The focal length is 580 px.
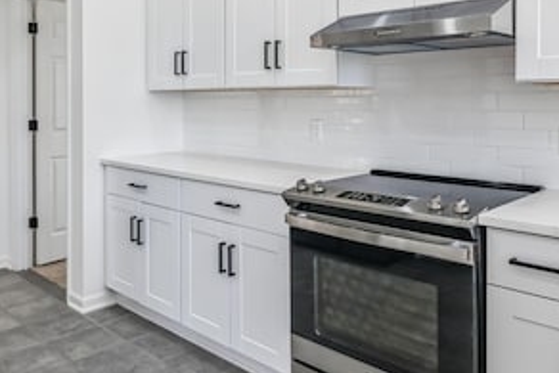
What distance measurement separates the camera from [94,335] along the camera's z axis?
3179mm

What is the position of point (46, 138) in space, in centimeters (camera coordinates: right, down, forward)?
(-175, -37, 424)

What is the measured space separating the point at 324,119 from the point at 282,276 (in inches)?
37.1

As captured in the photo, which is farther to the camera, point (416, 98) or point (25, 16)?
point (25, 16)

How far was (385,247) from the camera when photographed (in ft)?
6.55

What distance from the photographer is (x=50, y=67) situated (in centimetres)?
420

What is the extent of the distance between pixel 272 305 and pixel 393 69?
1203mm

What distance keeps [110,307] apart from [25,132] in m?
1.51

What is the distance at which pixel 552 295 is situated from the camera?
172 centimetres

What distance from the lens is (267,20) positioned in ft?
9.15

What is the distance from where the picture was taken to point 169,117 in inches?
149

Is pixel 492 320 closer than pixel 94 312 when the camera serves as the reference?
Yes

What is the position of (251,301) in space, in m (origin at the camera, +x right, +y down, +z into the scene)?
(-0.13, 0.49, 2.64)

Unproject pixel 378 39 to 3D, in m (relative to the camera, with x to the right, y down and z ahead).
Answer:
(0.37, -0.56, 2.13)

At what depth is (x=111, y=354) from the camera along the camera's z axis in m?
2.96

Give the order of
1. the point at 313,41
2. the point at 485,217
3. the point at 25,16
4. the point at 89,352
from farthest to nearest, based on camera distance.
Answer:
the point at 25,16
the point at 89,352
the point at 313,41
the point at 485,217

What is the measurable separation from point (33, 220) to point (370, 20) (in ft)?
10.2

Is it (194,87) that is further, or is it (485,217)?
(194,87)

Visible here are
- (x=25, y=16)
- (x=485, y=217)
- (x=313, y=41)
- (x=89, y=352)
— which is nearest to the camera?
(x=485, y=217)

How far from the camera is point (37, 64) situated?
412cm

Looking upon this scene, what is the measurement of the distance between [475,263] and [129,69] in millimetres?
2476

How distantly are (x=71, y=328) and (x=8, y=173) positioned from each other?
1562 mm

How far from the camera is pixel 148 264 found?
318 centimetres
